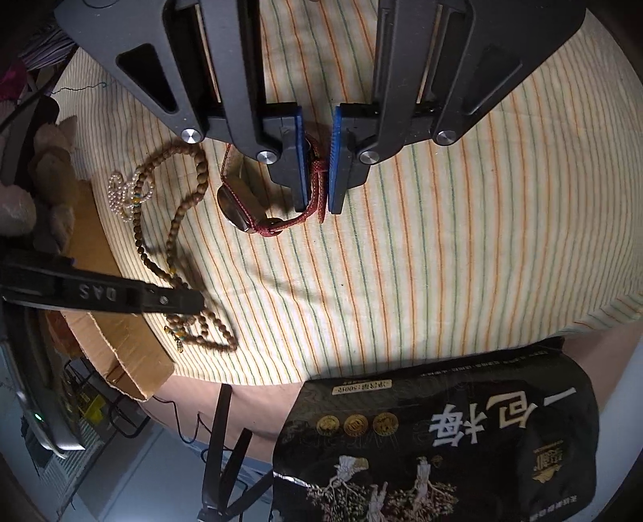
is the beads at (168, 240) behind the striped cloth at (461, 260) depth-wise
Yes
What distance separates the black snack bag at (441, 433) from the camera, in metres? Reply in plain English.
0.117 m or so.
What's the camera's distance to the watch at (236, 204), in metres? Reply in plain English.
0.121 m from the camera.
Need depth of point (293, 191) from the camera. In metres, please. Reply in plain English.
I'd say 0.103 m.
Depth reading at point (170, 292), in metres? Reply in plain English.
I'd say 0.147 m.
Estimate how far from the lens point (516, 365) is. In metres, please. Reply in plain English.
It's roughly 0.125 m from the lens.
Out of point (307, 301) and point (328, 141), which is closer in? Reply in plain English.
Closer: point (328, 141)
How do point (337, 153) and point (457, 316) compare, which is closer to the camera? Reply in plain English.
Point (337, 153) is the nearer one.
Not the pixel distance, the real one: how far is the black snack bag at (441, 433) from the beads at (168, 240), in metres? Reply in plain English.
They're about 0.237 m apart.
